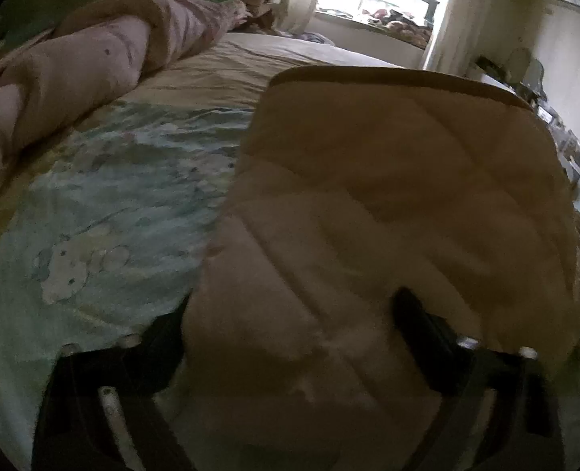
The range from the camera to the spot at (325, 28) is 68.3 inches.
The spot at (146, 235) sits 8.2 inches from the camera.
The segment joining the spot at (113, 329) and the spot at (146, 235) has a length of 3.9 inches.
The spot at (157, 138) is at a depth of 11.8 inches.
From the lens, the spot at (236, 37) is about 37.8 inches away.
In this photo, of the spot at (200, 209) and the spot at (216, 38), the more distant one is the spot at (216, 38).
